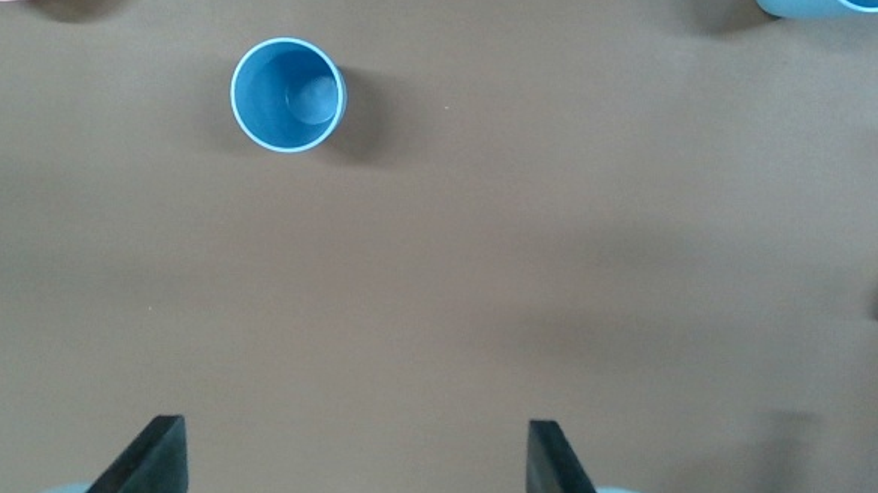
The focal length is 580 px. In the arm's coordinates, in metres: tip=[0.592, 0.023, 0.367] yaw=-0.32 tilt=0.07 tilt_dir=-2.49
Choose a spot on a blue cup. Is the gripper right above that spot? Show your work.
Blue cup: at (287, 90)
Going straight down, the gripper lands at: (400, 216)
Gap right in the picture ≈ -0.095 m
Gap up in the picture ≈ 0.113 m
Picture right, in the arm's axes = (cos(yaw), sin(yaw)) = (cos(-0.32), sin(-0.32)) = (0.949, -0.315)
Picture up, in the arm's axes = (-sin(yaw), cos(yaw)) = (0.315, 0.949)
Move = gap right × picture right + gap up × picture up = -0.095 × (0.949, -0.315) + 0.113 × (0.315, 0.949) = (-0.055, 0.137) m
New position = tip + move = (0.592, 0.023) + (-0.055, 0.137) = (0.537, 0.160) m
Distance to move = √((-0.055)² + 0.137²) = 0.148 m
Lined up (within 0.02 m)? 0.148 ≥ 0.02, so no
